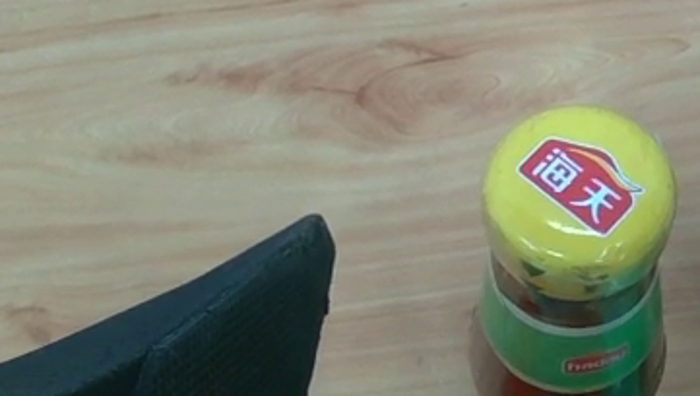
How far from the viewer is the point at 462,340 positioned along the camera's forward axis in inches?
12.66

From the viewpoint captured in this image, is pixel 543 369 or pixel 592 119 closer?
pixel 592 119

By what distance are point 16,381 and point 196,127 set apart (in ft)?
1.01

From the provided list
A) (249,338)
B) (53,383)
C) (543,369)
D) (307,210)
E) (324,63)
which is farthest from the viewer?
(324,63)

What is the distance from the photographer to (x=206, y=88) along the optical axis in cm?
39.8

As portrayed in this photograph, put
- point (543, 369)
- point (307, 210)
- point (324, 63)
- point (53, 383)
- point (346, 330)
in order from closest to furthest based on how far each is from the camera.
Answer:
point (53, 383) → point (543, 369) → point (346, 330) → point (307, 210) → point (324, 63)

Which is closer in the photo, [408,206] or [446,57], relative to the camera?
[408,206]

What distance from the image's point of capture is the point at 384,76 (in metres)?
0.38

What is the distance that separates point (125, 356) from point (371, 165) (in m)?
0.27

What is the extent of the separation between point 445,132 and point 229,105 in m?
0.10

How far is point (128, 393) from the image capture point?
8.9 cm

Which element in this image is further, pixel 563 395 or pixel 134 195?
pixel 134 195

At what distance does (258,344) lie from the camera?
0.12 metres

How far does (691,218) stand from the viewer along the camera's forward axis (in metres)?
0.32

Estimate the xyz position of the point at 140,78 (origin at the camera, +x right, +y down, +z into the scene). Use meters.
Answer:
(-0.092, -0.055, 0.407)

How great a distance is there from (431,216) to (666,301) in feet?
0.33

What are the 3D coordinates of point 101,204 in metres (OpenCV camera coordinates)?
(-0.100, 0.002, 0.381)

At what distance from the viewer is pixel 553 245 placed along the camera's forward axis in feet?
0.43

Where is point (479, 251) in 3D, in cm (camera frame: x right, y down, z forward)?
(5.2, 2.1, 33.5)

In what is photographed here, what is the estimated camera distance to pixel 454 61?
1.240 feet

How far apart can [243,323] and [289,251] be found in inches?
0.93

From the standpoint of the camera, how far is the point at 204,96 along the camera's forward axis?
397mm

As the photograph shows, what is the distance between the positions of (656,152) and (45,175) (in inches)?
12.36
